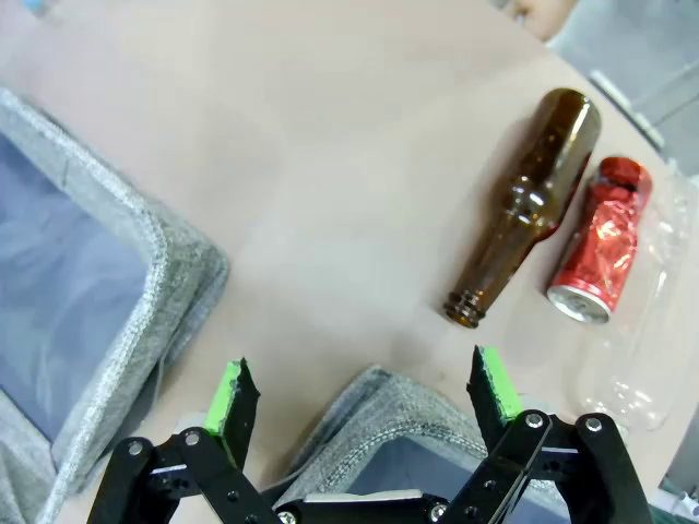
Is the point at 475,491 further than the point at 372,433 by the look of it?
No

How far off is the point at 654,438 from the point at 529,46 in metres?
0.385

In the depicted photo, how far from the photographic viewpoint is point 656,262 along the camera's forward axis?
0.951ft

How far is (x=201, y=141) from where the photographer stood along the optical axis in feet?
0.820

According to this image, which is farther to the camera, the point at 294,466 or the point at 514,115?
the point at 514,115

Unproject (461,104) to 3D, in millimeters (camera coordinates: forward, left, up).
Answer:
(277, -84, 124)

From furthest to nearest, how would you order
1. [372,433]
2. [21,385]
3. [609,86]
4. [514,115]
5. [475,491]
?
[609,86], [514,115], [21,385], [372,433], [475,491]

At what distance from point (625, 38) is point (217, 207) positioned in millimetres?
1940

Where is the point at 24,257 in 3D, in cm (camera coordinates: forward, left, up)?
(21.8, 23.3, 0.8)

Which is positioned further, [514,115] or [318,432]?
[514,115]

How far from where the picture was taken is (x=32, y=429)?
20.4 cm

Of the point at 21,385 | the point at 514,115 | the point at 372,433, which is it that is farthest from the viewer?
the point at 514,115

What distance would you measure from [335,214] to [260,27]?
16.2 centimetres

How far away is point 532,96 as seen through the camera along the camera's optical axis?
0.943ft

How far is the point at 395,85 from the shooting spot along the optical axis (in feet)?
0.891

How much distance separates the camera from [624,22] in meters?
1.226

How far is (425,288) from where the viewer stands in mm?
259

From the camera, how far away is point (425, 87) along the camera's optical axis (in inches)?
10.80

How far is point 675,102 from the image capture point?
1130 mm

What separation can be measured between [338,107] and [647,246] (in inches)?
11.54

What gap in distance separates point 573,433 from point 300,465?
7.48 inches

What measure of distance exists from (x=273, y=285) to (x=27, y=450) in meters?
0.226

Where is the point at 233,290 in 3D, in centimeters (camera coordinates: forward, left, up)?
(24.3, 7.3, -1.4)
